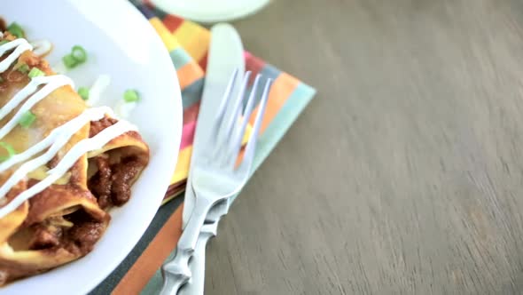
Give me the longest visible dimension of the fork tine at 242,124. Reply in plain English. That's around 5.0 cm.
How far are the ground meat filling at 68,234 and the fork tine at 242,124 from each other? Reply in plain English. 10.8 cm or so.
